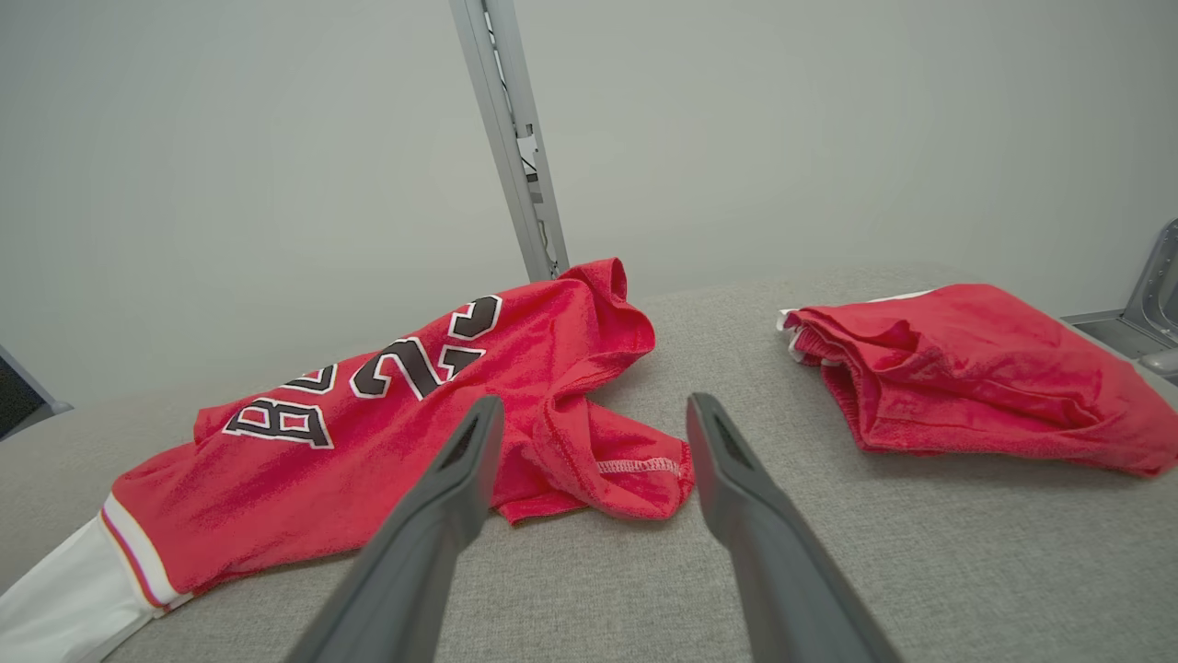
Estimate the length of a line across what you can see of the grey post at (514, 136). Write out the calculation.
Actual span ≈ 7.1 cm
Opposite edges: (489, 142), (540, 131)
Span in pixels = sqrt((540 - 489)^2 + (142 - 131)^2) = 52 px
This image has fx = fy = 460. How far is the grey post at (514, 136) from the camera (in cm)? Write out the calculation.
Distance from the camera = focal length * actual span / span in pixels = 460 * 7.1 / 52 = 62.8 cm
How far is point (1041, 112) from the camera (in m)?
0.578
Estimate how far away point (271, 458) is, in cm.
24.0
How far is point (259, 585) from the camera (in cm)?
22.4
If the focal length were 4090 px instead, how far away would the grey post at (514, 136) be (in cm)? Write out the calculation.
Distance from the camera = focal length * actual span / span in pixels = 4090 * 7.1 / 52 = 558.4 cm
